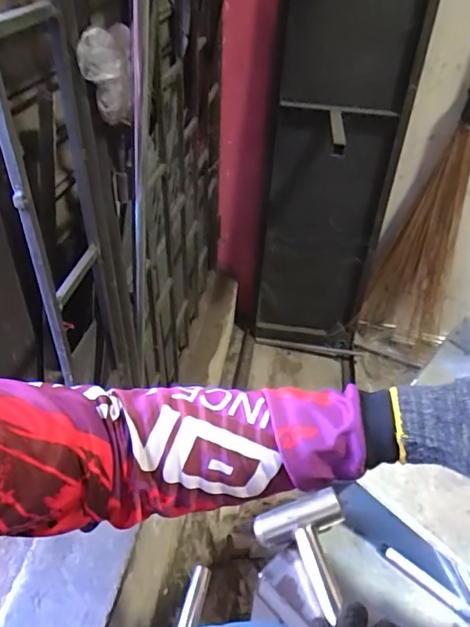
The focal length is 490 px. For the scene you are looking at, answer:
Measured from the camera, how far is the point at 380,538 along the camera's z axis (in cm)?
55.3

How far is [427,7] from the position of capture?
110.6 cm

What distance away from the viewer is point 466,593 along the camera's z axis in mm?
500

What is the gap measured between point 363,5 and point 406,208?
47.9 cm

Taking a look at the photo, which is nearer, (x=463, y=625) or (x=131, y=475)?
(x=131, y=475)

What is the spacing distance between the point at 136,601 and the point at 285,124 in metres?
1.010

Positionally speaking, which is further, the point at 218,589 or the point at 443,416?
the point at 218,589

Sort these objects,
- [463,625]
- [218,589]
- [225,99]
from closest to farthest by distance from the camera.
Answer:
[463,625]
[218,589]
[225,99]

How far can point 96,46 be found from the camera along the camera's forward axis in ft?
1.582

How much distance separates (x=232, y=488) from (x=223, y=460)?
25mm

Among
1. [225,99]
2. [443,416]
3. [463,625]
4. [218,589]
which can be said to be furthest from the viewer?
[225,99]

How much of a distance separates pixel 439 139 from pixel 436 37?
0.230m

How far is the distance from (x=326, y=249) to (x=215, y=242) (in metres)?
0.311

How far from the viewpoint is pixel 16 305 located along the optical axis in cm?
66.6

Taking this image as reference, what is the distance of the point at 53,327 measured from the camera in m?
0.528

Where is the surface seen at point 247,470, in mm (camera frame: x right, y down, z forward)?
(9, 111, 345)

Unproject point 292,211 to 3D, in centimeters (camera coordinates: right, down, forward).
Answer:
(15.3, -27.3, 134.2)

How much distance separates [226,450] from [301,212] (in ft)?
3.532

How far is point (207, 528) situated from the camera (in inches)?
41.71

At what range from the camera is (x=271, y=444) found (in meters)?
0.341

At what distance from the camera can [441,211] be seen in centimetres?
124.2

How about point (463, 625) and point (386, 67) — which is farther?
point (386, 67)

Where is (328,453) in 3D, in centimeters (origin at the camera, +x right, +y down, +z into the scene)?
(6.4, 9.6, 33.4)
